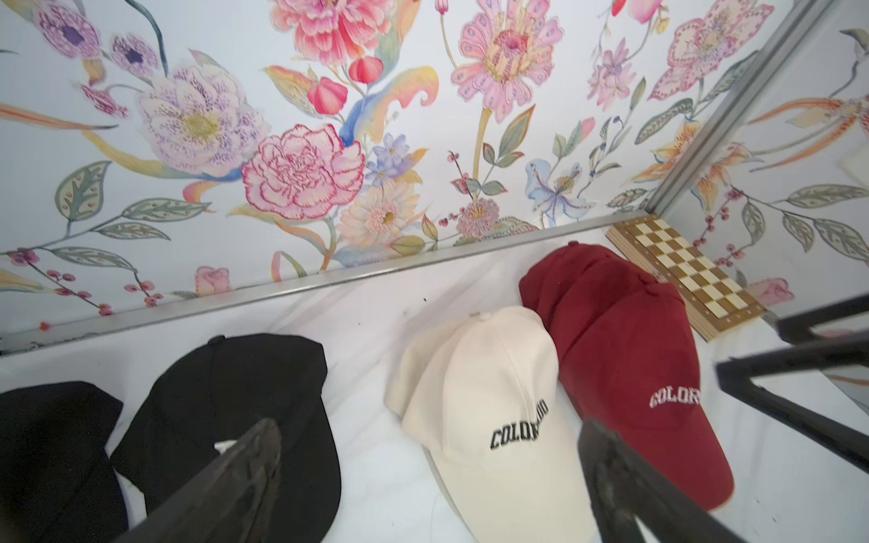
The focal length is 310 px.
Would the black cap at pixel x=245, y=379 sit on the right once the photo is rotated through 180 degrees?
yes
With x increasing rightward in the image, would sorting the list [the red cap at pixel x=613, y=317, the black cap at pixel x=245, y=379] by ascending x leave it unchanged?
no
